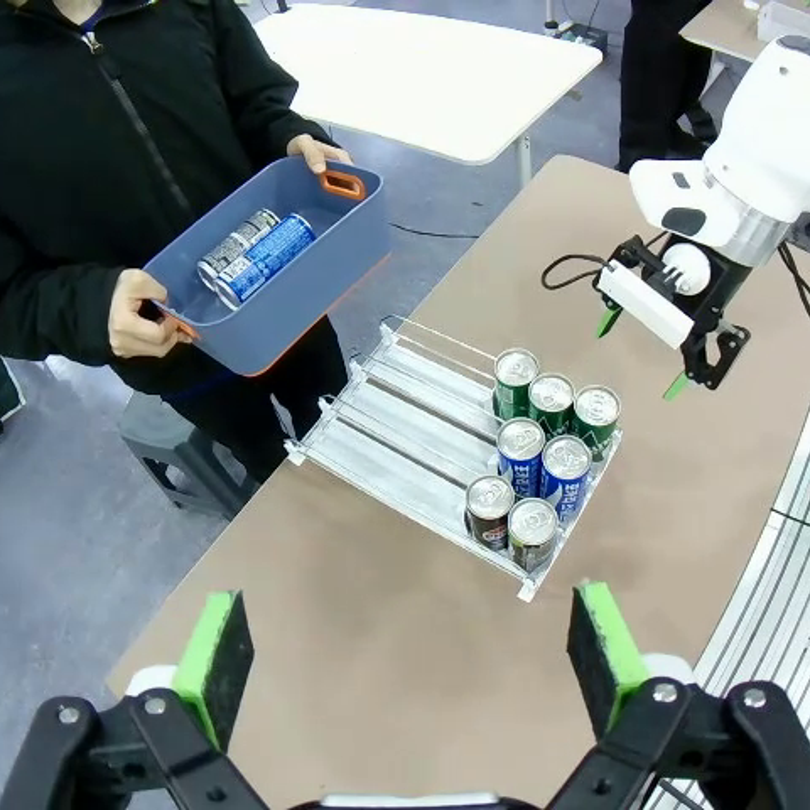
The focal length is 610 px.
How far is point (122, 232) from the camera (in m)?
0.680
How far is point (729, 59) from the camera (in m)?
2.766
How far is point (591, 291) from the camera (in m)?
0.904
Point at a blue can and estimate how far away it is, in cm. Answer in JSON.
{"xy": [567, 459], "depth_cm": 61.8}
